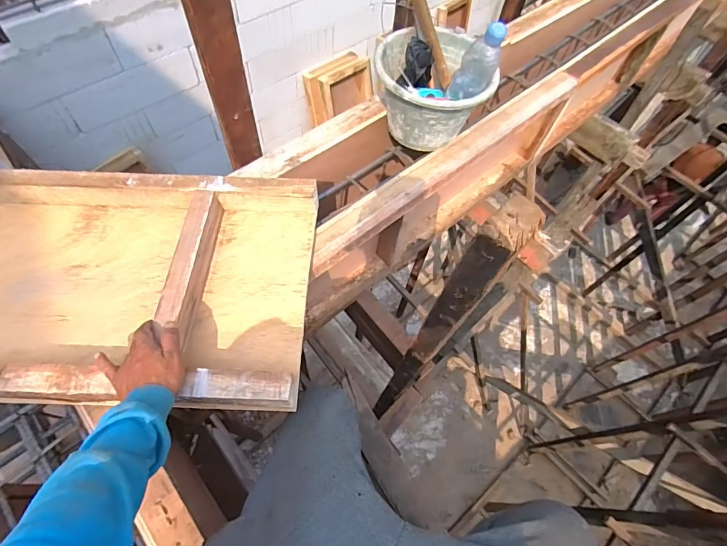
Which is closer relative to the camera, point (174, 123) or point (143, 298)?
point (143, 298)

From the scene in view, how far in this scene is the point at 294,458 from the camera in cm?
55.4

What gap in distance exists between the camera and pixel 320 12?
2.267 meters

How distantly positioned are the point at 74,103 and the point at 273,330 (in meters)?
1.700

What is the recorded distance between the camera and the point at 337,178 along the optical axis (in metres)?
0.971

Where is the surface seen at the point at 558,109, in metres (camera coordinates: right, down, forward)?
(0.541, -0.454, 1.118)

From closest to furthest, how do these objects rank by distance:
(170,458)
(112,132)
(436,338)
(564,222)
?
(436,338)
(170,458)
(564,222)
(112,132)

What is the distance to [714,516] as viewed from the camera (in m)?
1.401

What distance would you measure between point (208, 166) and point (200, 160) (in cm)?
5.6

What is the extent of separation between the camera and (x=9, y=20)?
1.435 metres

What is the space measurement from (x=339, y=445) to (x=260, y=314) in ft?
0.784

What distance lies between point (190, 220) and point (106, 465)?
1.353ft

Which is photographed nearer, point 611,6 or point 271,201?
point 271,201

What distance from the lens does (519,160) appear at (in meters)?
1.271

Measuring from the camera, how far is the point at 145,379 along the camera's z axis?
0.507m

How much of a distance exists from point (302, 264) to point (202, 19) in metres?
0.456

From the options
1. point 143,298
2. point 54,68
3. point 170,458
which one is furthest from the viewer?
point 54,68

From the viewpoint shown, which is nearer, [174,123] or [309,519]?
[309,519]

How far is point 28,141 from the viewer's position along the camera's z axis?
1648mm

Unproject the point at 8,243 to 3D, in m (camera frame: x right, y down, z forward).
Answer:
(-0.629, -0.052, 0.714)

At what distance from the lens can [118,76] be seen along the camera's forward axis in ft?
5.731

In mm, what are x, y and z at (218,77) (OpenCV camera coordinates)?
(-288, -387, 799)

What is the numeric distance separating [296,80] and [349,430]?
230.3 centimetres
